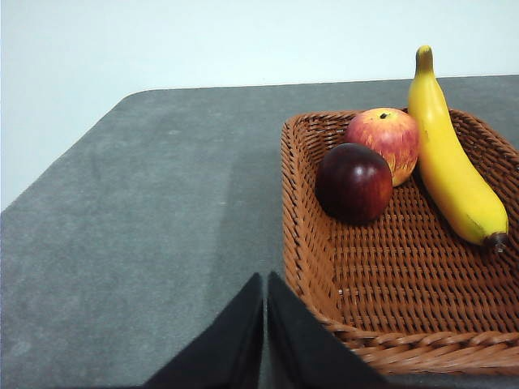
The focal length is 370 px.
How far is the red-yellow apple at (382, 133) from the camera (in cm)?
34.5
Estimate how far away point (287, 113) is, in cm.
58.2
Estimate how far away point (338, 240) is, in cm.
30.1
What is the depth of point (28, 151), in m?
0.772
